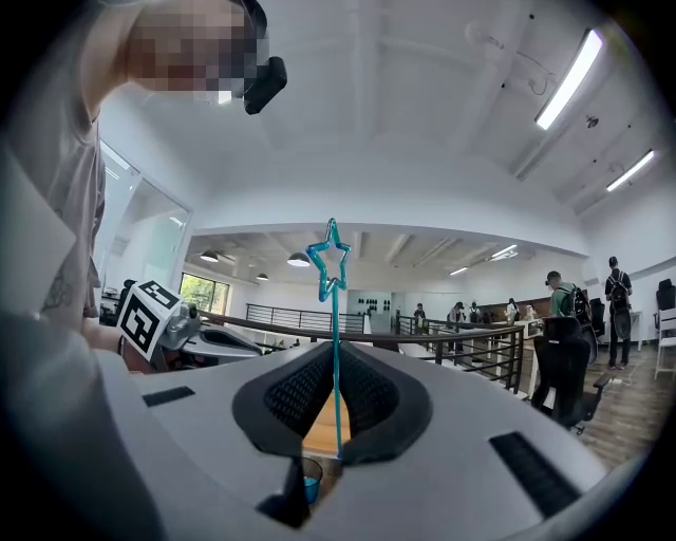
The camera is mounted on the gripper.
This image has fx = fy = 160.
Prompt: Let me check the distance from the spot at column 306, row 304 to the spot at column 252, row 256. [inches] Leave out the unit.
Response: 124.7

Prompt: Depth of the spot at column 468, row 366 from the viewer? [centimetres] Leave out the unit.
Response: 226.7

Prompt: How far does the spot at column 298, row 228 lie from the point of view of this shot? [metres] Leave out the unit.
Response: 1.877

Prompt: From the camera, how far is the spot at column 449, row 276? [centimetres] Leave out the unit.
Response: 650.2

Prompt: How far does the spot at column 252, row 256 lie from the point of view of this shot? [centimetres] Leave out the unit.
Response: 619.7

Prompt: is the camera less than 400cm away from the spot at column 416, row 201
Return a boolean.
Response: true

